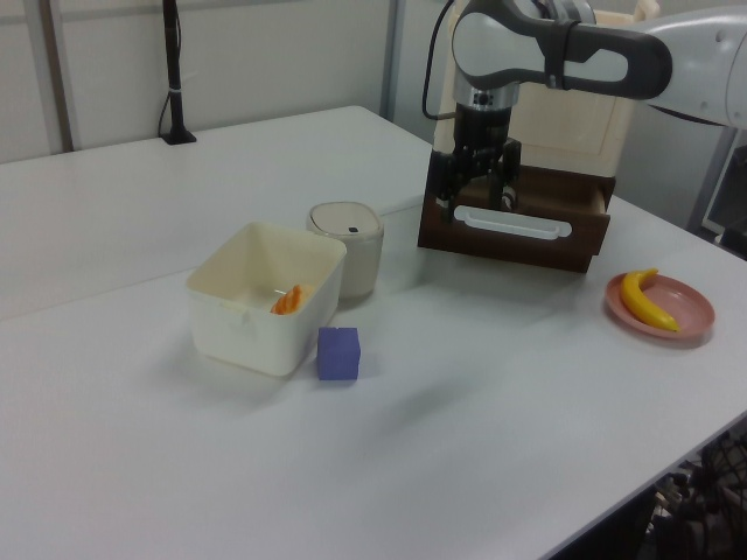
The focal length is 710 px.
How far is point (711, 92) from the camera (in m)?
0.643
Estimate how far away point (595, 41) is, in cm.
67.7
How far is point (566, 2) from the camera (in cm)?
79.5
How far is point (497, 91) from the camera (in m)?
0.900
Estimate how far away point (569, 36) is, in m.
0.694
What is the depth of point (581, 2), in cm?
80.8
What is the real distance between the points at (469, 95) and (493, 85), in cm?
12.6
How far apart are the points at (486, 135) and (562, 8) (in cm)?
19.5
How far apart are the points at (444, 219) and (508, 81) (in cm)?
26.8
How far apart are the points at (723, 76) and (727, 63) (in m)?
0.011
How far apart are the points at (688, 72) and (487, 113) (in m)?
0.319
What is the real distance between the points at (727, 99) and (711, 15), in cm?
7.9
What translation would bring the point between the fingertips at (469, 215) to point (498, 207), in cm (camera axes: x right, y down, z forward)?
4.4, -1.3, 1.0
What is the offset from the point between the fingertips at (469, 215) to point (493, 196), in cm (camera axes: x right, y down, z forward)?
3.6, -2.8, 1.1
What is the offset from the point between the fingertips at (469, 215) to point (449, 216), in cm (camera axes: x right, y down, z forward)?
-3.3, 0.5, -3.6
